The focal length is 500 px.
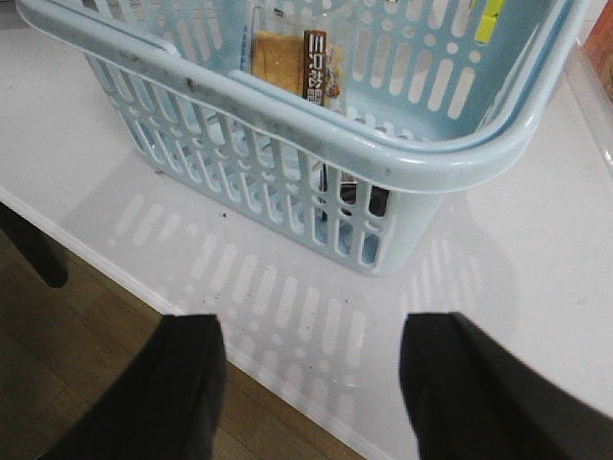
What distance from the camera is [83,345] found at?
3.925 ft

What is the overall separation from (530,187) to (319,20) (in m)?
0.238

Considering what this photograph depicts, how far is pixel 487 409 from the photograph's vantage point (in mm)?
83

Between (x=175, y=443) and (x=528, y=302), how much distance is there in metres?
0.368

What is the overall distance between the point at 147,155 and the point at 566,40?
1.047 ft

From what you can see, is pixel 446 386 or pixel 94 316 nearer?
pixel 446 386

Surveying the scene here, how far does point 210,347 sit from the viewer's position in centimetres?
9.6

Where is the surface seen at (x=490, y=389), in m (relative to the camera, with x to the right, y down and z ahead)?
(0.031, 0.027, 0.086)

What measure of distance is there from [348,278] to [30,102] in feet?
1.174

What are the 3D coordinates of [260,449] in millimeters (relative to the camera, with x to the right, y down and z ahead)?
(-95, 454, 1062)

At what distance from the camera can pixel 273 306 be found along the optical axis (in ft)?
1.259

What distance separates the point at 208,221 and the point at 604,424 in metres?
0.372

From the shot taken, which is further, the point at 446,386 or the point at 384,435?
the point at 384,435

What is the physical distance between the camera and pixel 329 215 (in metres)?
0.332

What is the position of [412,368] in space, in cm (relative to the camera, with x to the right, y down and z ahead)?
(2.2, 2.8, 10.4)

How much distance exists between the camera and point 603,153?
1.531ft

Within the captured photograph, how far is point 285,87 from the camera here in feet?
1.410

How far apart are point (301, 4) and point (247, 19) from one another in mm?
64

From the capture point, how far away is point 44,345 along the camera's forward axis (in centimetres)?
119.5

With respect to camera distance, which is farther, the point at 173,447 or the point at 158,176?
the point at 158,176

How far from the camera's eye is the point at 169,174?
439mm

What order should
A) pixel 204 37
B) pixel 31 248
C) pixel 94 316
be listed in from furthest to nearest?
pixel 94 316
pixel 31 248
pixel 204 37

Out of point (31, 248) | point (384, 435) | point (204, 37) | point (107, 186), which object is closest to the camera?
point (384, 435)
